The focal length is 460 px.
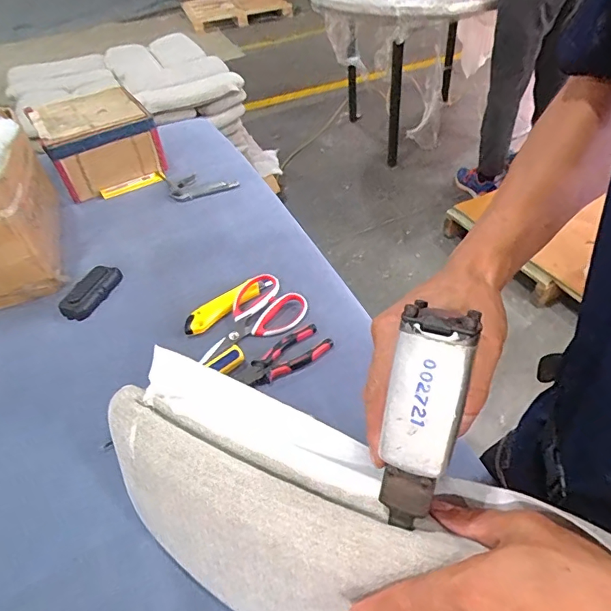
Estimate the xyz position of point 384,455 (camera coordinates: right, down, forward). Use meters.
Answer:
(0.046, 0.086, 0.264)

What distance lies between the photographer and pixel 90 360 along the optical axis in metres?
0.640

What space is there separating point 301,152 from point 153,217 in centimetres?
187.8

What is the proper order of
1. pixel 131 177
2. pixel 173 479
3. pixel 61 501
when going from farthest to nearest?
pixel 131 177, pixel 61 501, pixel 173 479

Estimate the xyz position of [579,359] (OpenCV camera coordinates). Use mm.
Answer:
(195, 38, 326)

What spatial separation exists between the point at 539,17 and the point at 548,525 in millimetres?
1876

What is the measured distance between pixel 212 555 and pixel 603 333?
328mm

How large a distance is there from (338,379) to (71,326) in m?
0.416

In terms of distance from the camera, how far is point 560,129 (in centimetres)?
33.5

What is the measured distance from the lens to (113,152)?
94.0 cm

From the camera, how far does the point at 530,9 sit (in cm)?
160.3

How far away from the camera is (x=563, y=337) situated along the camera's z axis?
76.1 cm

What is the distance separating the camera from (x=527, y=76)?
173.5 centimetres

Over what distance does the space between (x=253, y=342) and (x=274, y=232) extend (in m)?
0.275

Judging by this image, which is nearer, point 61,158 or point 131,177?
point 61,158

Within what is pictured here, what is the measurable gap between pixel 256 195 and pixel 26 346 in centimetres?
50.1

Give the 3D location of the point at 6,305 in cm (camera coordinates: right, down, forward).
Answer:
(-48.3, 0.1, 74.1)

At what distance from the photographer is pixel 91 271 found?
75.4 centimetres

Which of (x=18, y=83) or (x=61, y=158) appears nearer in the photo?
(x=61, y=158)

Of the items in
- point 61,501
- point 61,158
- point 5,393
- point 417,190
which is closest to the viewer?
point 61,501

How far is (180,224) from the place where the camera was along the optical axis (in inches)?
34.39

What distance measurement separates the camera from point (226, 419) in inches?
13.04

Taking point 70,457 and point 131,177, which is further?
point 131,177
